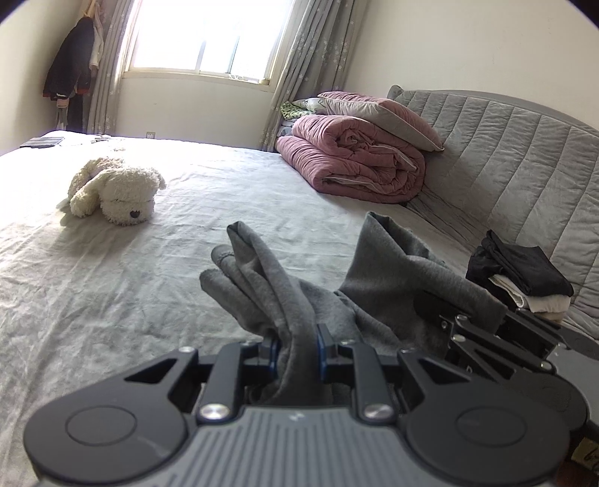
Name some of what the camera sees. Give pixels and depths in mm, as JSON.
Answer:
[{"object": "grey quilted headboard", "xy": [505, 157], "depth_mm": 782}, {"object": "pale bed sheet", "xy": [94, 300], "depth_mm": 303}, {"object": "grey garment", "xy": [270, 285], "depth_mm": 148}, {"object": "rolled pink duvet", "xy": [359, 161], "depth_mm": 1043}, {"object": "white plush dog", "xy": [116, 189], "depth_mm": 451}]

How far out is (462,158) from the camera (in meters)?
0.969

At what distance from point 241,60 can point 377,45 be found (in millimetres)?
1275

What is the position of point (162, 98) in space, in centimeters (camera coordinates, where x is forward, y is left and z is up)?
(200.6, 121.0, 150.0)

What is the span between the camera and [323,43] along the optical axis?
6.459 ft

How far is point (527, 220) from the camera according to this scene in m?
0.671

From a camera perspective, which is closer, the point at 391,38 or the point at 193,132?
the point at 391,38

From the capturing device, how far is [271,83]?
219.9 centimetres

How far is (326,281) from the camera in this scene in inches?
19.64

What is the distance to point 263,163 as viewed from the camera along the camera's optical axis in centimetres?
126.2

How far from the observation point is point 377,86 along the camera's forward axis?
5.836 feet

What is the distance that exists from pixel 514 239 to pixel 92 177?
1.229m

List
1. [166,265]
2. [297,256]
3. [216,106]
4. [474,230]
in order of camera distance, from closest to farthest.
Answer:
[166,265] → [297,256] → [474,230] → [216,106]

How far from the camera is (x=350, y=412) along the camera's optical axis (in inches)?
2.41

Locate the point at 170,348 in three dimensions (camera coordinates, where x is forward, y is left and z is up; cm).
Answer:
(28.6, 14.3, -9.7)

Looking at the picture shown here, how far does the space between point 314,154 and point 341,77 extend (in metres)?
1.795

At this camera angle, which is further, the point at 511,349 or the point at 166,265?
the point at 166,265

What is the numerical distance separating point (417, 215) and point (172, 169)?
0.965 m
